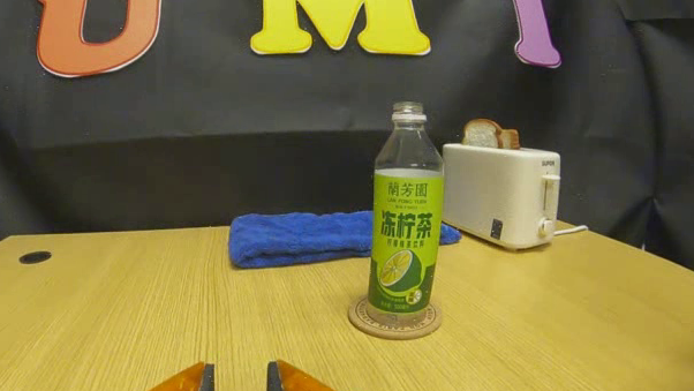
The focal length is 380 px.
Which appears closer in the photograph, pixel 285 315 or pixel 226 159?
pixel 285 315

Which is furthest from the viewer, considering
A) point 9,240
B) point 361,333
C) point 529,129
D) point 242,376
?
point 529,129

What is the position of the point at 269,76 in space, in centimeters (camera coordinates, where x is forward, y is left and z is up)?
(58.8, 12.1, 23.1)

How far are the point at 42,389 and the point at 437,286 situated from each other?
0.384 meters

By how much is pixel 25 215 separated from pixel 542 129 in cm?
107.3

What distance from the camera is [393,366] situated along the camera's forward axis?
0.800ft

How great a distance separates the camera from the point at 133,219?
56.0 centimetres

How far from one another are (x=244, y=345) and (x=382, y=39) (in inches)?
23.63

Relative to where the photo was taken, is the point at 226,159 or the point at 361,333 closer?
the point at 361,333

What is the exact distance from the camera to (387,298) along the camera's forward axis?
29.4 cm

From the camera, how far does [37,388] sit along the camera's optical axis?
15.2cm

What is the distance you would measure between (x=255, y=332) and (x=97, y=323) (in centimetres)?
15.0

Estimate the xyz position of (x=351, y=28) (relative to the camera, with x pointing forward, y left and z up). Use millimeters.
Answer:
(611, -28, 341)

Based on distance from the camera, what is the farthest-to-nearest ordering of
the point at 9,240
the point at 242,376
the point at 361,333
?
1. the point at 9,240
2. the point at 361,333
3. the point at 242,376

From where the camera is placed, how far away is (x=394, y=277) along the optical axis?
11.39 inches

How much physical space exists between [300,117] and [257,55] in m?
0.144

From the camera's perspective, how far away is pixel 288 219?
529 millimetres

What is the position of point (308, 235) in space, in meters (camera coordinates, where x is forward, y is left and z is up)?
(0.472, 0.049, -0.059)

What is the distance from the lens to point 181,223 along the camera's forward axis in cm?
58.2

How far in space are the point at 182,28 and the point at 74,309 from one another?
55.7 cm

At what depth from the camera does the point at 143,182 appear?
55.5 cm

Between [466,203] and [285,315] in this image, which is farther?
[466,203]

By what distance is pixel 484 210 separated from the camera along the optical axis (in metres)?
0.524
